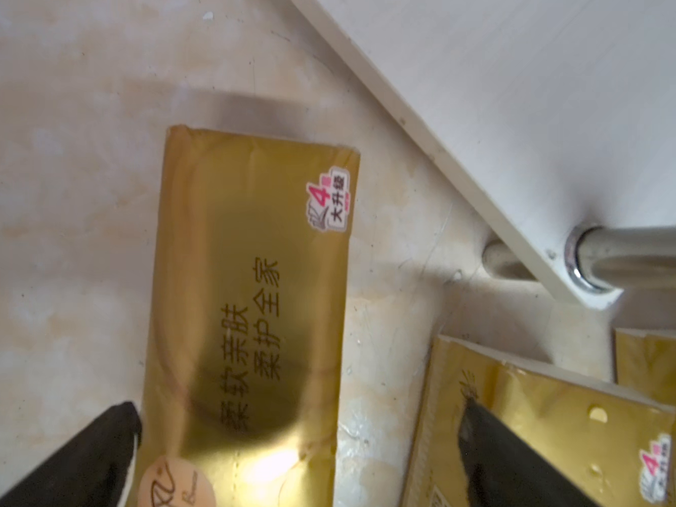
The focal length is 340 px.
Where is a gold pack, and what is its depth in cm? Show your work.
Location: (249, 299)
Opposite edges: (148, 331), (341, 353)
Span in the image = √((341 - 148)² + (353 - 331)²) = 194 px
Physical span ≈ 7.5 cm
Distance = focal length × physical span / span in the image = 340 × 7.5 / 194 = 13.1 cm
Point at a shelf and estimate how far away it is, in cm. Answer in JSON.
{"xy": [538, 62], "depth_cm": 16.1}
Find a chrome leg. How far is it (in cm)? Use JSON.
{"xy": [668, 255], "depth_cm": 11.9}
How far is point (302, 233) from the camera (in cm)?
13.4
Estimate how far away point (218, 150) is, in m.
0.134
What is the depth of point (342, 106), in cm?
21.9
